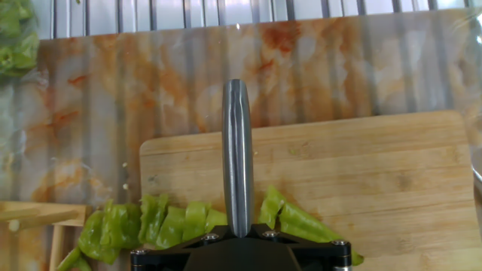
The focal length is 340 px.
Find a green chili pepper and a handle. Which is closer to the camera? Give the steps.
Green chili pepper: at (169, 238), depth ~ 32.8 cm
Handle: at (235, 198), depth ~ 15.0 cm
Compare the depths: 15.0 < 32.8
Closer: handle
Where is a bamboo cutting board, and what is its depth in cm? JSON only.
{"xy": [373, 172], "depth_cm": 35.1}
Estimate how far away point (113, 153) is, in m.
0.382
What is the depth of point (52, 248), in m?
0.365
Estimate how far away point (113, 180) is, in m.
0.378
